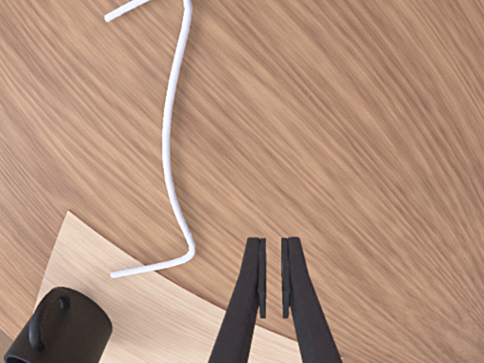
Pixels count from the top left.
Where along the depth axis is the mug near (62, 333), counting from the camera? Report lengths in cm. Just the number.
=> 17.8
Determine how far the end effector tips are from point (8, 140). Report lengths in cm. Just the number.
=> 24.0
The mug near (62, 333), left or right of the fingertips, and how much? Report lengths in cm. Just the number. Count left as positive.
=> 18.2
Tell me whether the jaws would still fall short of point (452, 43) once pushed 5.7 cm along their axis.
=> Yes
What's the image-vertical offset of the mug near (62, 333) from the gripper's line in the wrist camera? Report lengths in cm. Just the number. Positive means down.
=> 12.1
Looking at the image, is point (452, 43) situated on the gripper's left or right?
=> right
